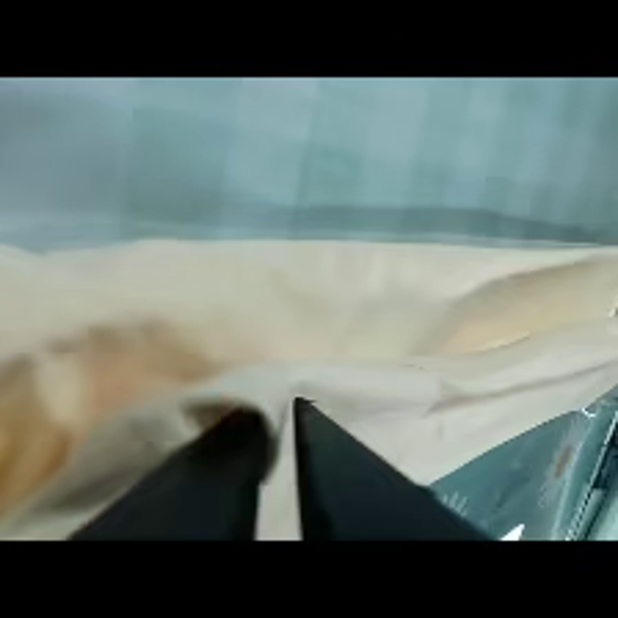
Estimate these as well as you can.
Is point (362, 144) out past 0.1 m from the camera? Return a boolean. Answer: True
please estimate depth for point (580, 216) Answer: Around 49.5 cm
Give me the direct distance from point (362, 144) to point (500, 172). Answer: Around 13.6 cm
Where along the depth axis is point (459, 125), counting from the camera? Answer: Around 32.8 cm
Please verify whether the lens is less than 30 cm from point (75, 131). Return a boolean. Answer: True
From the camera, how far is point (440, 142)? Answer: Around 32.0 cm
